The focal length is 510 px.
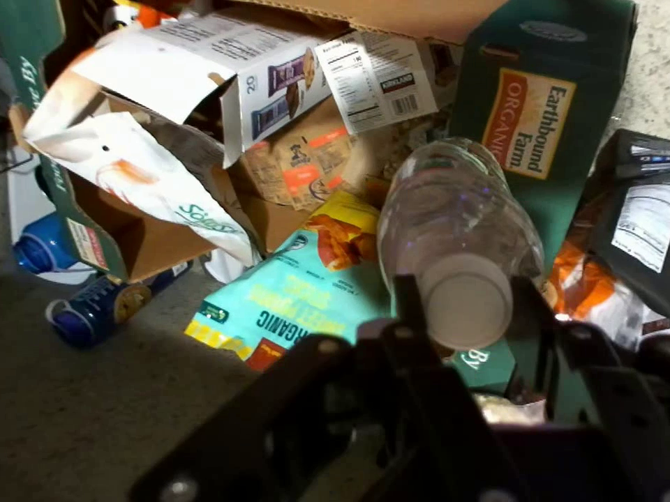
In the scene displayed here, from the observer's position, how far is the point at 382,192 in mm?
782

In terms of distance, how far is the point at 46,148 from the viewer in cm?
57.5

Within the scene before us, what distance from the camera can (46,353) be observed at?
95.9 cm

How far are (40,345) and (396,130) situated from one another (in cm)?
75.6

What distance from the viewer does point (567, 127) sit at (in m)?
0.345

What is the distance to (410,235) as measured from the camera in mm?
198

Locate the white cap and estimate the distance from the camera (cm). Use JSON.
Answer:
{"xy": [468, 304], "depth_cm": 15.9}

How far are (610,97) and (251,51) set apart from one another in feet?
1.264

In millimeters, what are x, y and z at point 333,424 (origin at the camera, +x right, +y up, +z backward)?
(0, -41, -119)

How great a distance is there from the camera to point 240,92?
1.774 feet

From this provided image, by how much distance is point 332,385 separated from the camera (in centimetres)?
11.2

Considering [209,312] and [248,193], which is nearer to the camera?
[209,312]

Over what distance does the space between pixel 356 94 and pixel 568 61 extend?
31.9 cm

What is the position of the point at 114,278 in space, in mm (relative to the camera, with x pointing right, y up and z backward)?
(-311, -39, -745)

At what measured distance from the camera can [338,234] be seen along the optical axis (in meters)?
0.720

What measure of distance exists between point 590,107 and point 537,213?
0.289ft

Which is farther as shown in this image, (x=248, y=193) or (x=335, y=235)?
(x=248, y=193)
